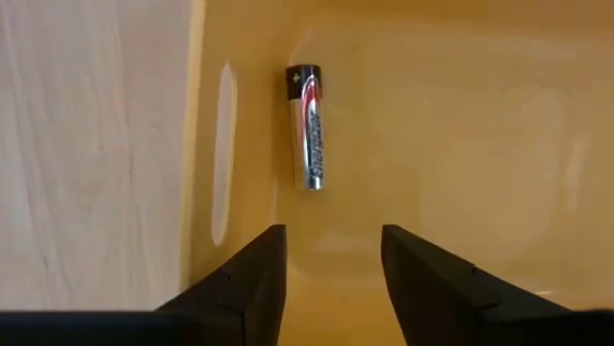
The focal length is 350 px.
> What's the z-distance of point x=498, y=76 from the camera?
155 mm
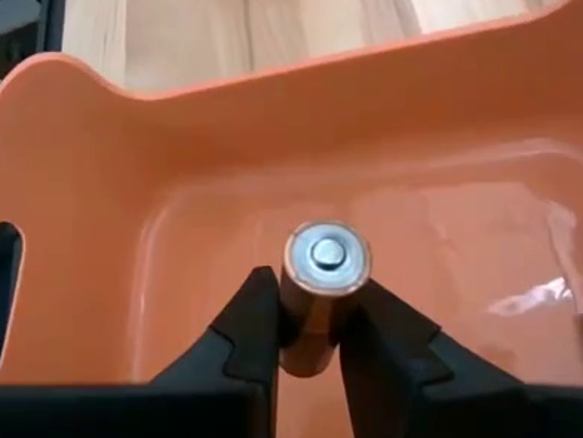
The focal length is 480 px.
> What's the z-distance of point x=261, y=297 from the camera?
89 mm
